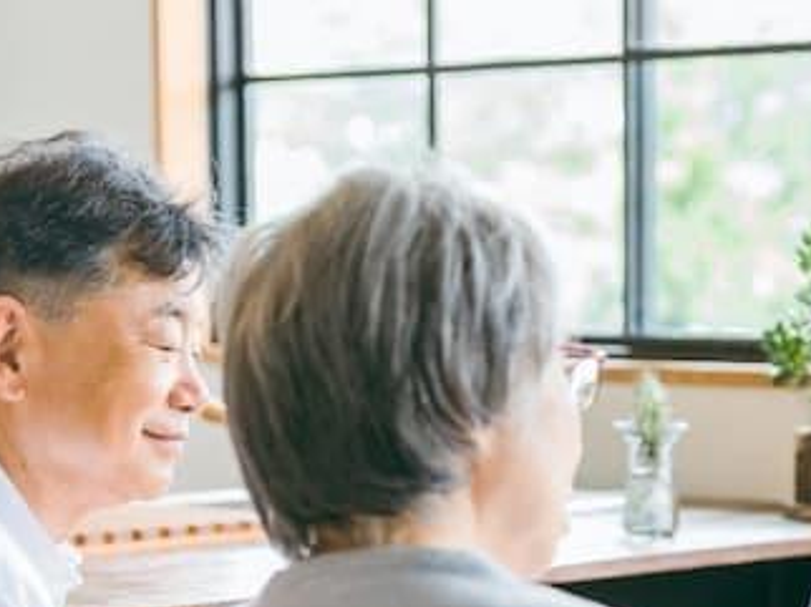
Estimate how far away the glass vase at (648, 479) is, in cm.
394.3
